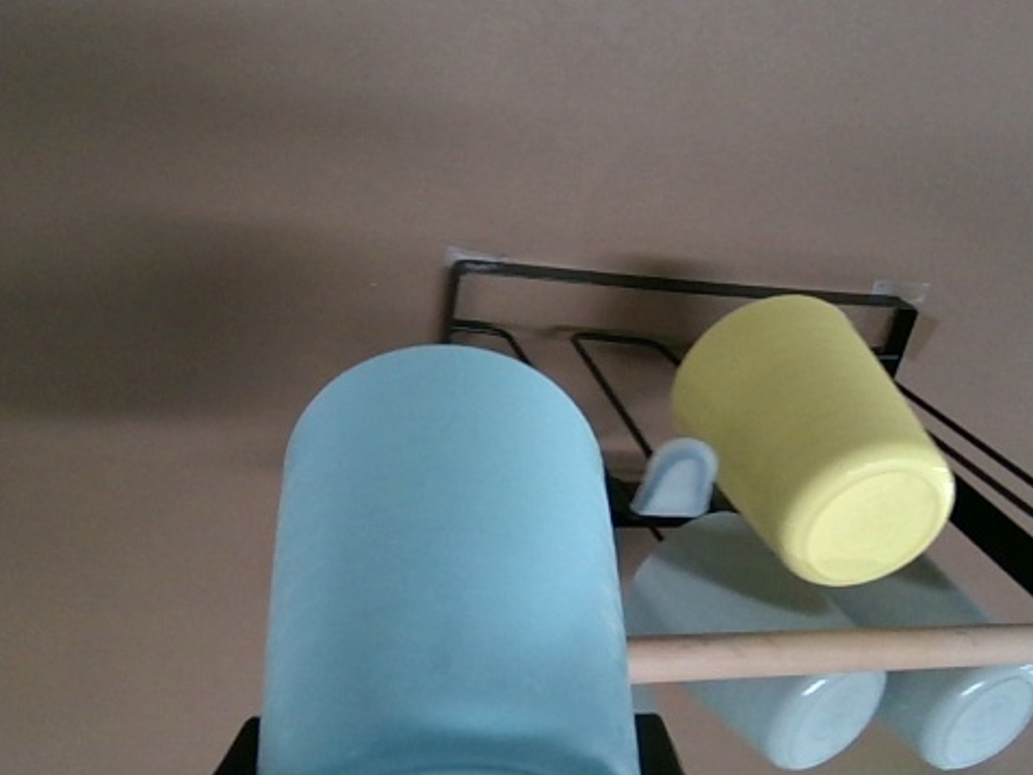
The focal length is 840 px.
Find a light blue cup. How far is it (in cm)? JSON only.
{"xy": [449, 765], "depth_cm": 11.2}
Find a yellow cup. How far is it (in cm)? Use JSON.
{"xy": [834, 473], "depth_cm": 24.4}
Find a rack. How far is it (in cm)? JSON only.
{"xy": [544, 314], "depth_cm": 37.7}
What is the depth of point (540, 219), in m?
0.356
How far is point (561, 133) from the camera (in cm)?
34.0
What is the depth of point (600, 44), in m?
0.326
